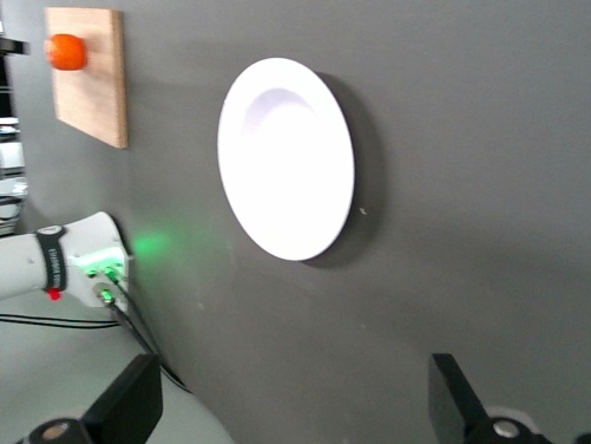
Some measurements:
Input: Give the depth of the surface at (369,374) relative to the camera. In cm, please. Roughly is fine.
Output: 51 cm
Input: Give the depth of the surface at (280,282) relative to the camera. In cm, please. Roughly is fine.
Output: 60 cm
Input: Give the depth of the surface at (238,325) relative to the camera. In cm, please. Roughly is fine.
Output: 69 cm
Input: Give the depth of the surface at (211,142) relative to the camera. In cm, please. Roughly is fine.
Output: 64 cm
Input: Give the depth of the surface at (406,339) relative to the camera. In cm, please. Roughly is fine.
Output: 46 cm
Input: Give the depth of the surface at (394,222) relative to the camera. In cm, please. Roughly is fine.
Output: 44 cm
